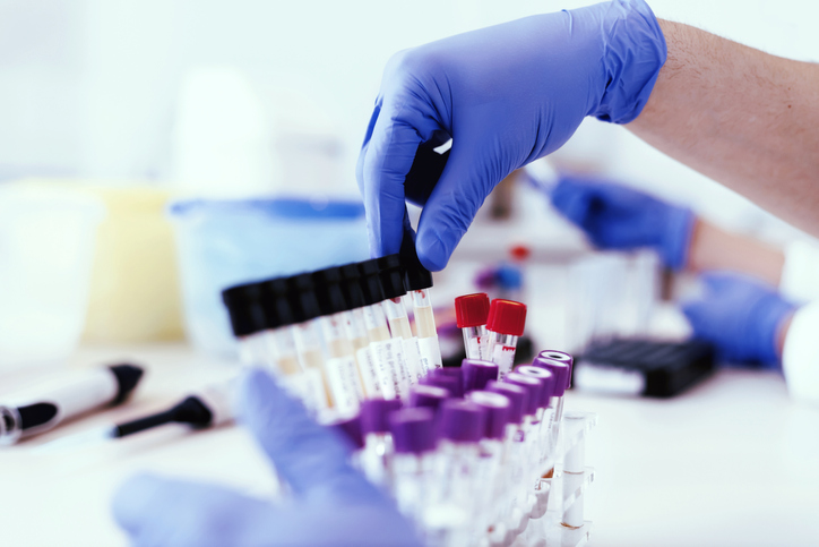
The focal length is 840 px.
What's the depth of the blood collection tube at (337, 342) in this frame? Approximately 38.6 cm.
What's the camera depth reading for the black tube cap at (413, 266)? Approximately 43.4 cm.
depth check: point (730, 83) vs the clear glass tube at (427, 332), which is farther Point (730, 83).
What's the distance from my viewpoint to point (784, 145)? Approximately 60.2 cm.
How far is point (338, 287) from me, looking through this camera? Approximately 38.3 cm.
